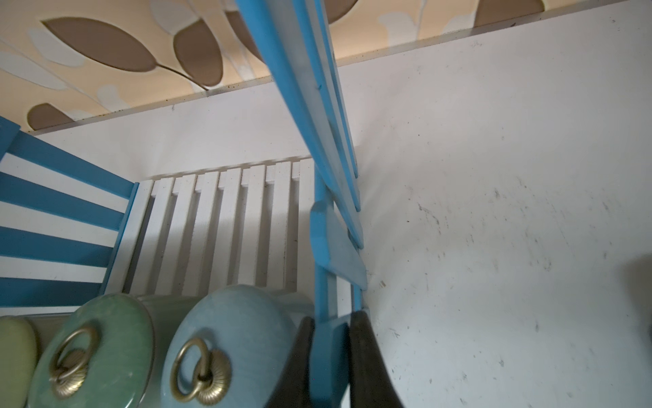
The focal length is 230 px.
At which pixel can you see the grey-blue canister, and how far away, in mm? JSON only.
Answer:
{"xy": [226, 346], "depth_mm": 117}

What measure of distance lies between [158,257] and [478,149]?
15.56 inches

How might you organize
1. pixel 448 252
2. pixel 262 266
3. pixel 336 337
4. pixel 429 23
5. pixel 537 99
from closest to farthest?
pixel 336 337 → pixel 448 252 → pixel 262 266 → pixel 537 99 → pixel 429 23

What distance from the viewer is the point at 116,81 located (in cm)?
36.3

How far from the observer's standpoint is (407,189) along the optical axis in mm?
256

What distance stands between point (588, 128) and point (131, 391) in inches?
17.48

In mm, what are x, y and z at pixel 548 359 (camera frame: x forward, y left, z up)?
(184, -175, -121)

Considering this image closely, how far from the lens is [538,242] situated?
0.216 meters

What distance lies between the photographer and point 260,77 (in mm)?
374

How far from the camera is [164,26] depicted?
0.307 meters

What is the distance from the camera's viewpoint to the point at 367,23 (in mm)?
311

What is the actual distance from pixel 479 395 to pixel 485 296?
72mm

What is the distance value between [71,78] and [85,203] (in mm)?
249

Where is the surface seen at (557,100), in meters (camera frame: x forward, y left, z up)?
(0.265, -0.262, 0.107)

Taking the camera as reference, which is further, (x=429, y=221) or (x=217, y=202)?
(x=217, y=202)

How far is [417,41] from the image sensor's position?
1.115 feet

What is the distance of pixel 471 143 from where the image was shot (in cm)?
26.3

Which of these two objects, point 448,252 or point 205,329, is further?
point 448,252
